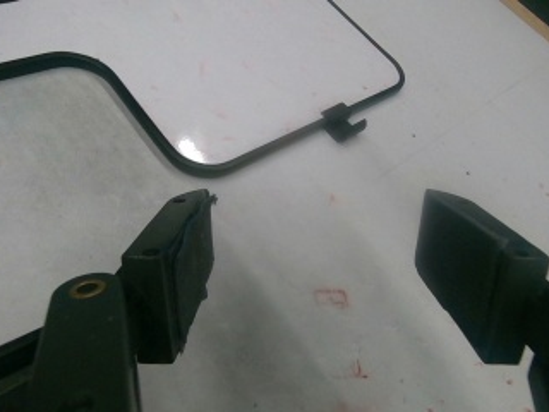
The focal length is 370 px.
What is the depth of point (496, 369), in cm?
15.1
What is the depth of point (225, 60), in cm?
18.8
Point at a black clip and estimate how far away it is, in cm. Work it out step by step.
Position in the image: (343, 121)
Edge pixels: (330, 108), (354, 135)
Apparent size = sqrt((354 - 330)**2 + (135 - 108)**2) = 36 px
Physical size ~ 1.8 cm
Distance from the camera = focal length * physical size / apparent size = 370 * 1.8 / 36 = 18.5 cm
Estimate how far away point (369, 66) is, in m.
0.225
